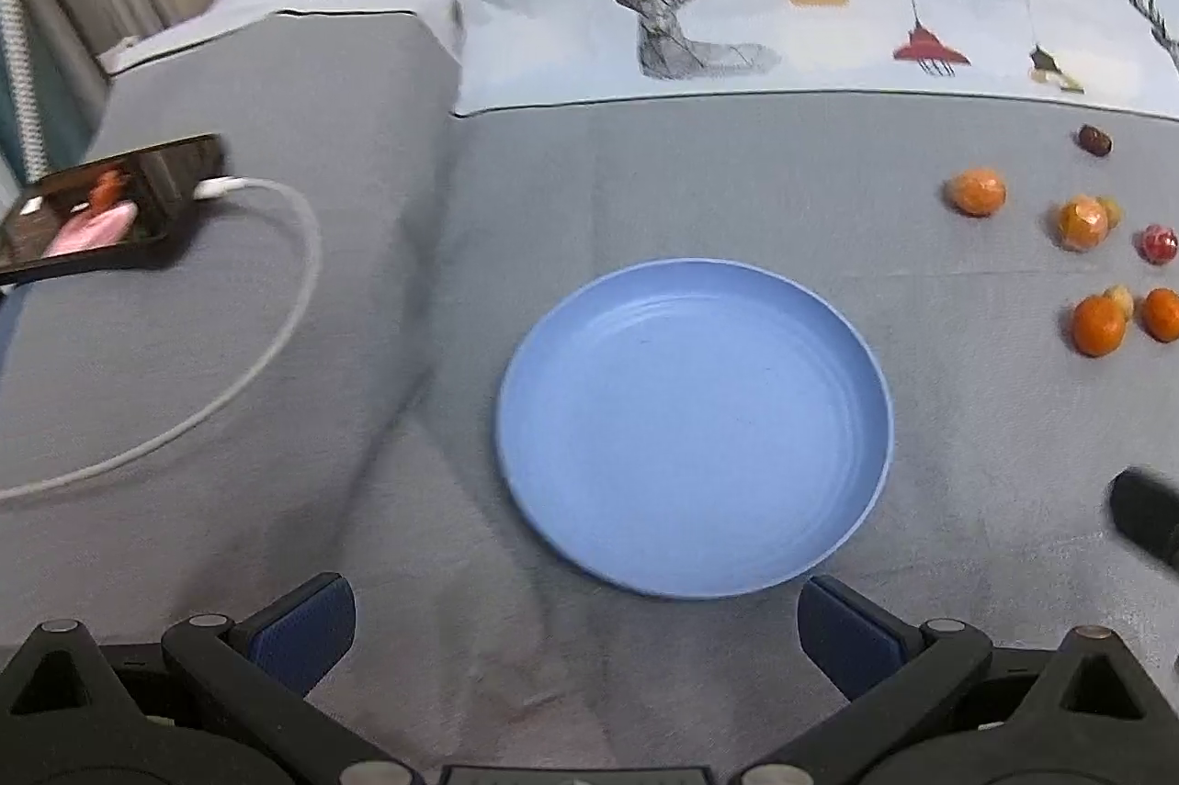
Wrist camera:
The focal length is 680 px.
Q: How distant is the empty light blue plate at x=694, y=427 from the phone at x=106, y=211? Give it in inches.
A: 12.5in
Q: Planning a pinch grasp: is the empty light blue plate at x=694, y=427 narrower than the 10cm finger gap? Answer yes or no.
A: no
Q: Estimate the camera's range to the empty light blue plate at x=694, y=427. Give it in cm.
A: 35.1cm
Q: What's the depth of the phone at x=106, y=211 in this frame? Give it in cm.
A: 26.0cm
